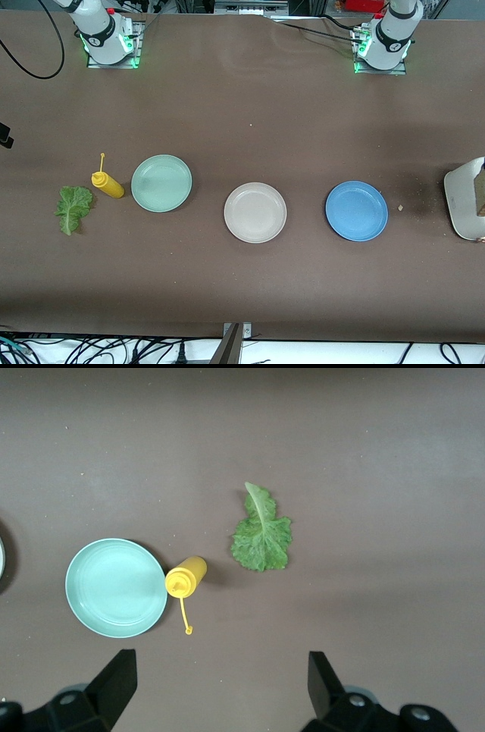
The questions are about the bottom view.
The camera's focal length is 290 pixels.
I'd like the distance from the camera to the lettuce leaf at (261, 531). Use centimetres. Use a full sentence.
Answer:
In camera coordinates, the lettuce leaf at (261, 531) has a depth of 55.3 cm.
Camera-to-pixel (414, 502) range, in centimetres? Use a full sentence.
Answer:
The camera sees pixel (414, 502) at a depth of 56.0 cm.
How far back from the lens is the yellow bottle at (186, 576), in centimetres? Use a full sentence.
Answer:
The camera is separated from the yellow bottle at (186, 576) by 43.0 cm.
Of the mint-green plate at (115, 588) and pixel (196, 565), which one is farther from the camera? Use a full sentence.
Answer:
Seen from the camera, of pixel (196, 565) and the mint-green plate at (115, 588) the further one is the mint-green plate at (115, 588).
